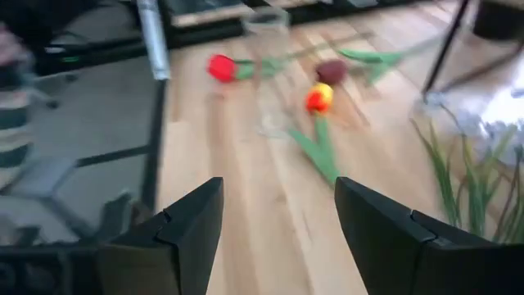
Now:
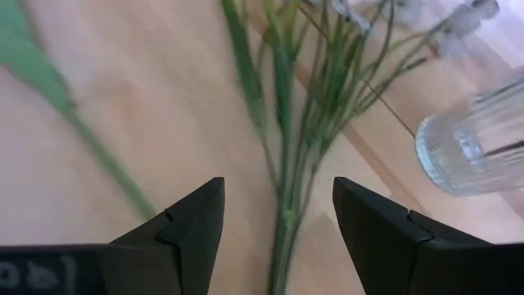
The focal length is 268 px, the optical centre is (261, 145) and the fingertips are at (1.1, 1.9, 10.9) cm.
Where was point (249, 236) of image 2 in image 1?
out of view
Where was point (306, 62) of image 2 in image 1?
[499, 205]
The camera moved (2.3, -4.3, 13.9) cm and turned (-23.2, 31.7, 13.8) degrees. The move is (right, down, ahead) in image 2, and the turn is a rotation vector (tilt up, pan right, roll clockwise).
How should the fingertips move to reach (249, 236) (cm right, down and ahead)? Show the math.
Match in image 1: out of view, so can't triangulate
Estimated depth ≈ 14.1 cm
Right of the camera = (x - centre x) * depth / focal length = (249 - 261) * 14.1 / 268 = -0.6 cm
Down from the camera = (y - centre y) * depth / focal length = (236 - 145) * 14.1 / 268 = 4.8 cm
From the fingertips = (right, down, depth) - fingertips = (-0.6, 4.8, 14.1) - (1.1, 1.9, 10.9) = (-1.7, 2.9, 3.2) cm
Would closing now pinch that exact spot? no
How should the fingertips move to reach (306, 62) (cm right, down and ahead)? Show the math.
Match in image 1: (499, 205)
Lens distortion: small
Without the rotation = (499, 205) rotated by (23.2, -31.7, -13.8) degrees = (304, 62)
Disparity in x = 304 - 306 = -2 px, too small to triangulate
Estimated depth ≈ 18.4 cm
Right of the camera = (x - centre x) * depth / focal length = (306 - 261) * 18.4 / 268 = 3.1 cm
Down from the camera = (y - centre y) * depth / focal length = (62 - 145) * 18.4 / 268 = -5.7 cm
From the fingertips = (right, down, depth) - fingertips = (3.1, -5.7, 18.4) - (1.1, 1.9, 10.9) = (2.0, -7.6, 7.5) cm
Would closing now pinch that exact spot? no
